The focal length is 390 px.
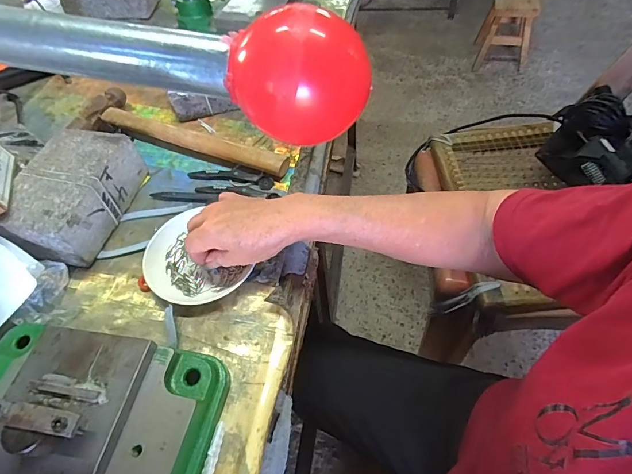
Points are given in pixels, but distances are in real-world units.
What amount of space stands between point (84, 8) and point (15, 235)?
0.57 m

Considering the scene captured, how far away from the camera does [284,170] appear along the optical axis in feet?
1.55

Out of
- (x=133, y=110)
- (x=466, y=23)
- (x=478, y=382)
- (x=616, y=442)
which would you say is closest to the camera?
(x=616, y=442)

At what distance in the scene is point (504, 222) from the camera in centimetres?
32.1

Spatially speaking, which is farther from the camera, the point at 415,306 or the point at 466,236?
the point at 415,306

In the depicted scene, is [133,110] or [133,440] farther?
[133,110]

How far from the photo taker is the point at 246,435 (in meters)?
0.32

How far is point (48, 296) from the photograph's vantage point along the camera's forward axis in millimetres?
391

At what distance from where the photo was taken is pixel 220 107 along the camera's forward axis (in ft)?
1.85

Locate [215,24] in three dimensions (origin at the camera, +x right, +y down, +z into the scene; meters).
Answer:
(-0.161, -0.345, 0.627)

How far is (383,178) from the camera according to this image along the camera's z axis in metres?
1.18

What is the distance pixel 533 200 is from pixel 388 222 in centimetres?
12.0

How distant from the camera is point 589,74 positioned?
1259 mm

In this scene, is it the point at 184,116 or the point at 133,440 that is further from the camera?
the point at 184,116

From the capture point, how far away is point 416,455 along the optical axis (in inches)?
16.20

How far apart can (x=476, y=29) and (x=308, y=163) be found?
1.48 metres

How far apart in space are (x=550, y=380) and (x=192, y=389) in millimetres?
270

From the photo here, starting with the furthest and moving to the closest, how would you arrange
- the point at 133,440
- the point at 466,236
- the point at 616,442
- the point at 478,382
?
the point at 478,382, the point at 466,236, the point at 133,440, the point at 616,442

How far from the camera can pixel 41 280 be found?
38.7cm

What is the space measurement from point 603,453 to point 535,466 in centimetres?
6.3

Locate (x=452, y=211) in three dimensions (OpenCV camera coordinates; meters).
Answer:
(0.124, -0.024, 0.350)

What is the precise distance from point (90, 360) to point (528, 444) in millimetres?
336

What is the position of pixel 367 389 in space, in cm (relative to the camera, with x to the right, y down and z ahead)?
(5.9, 17.3, 44.2)
